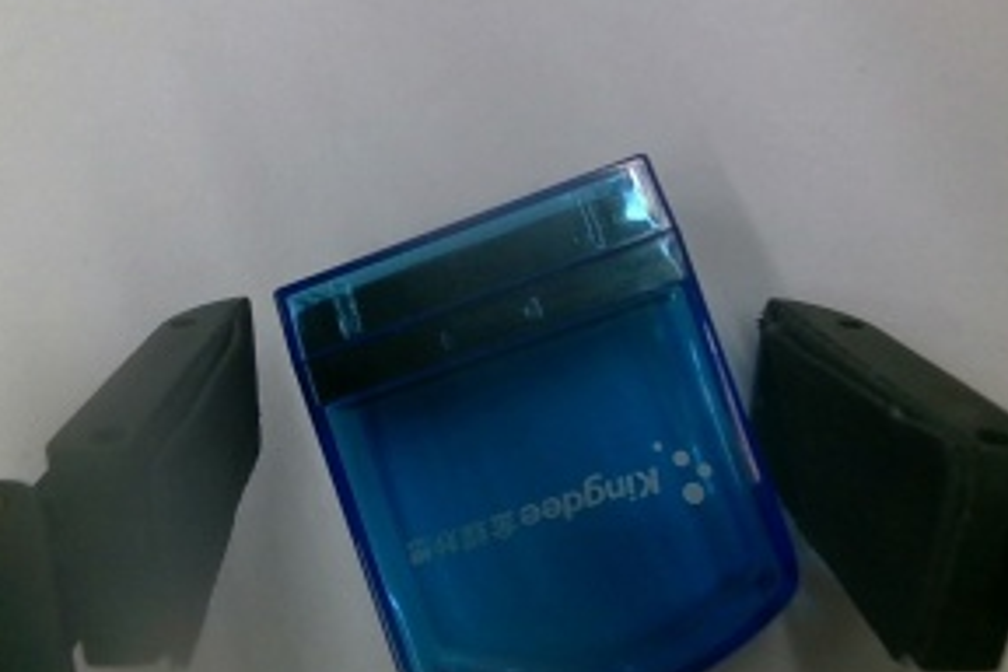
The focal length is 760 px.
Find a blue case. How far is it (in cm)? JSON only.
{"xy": [565, 516], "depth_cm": 8.8}
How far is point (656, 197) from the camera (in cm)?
8.8
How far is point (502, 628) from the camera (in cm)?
8.9
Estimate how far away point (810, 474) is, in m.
0.08
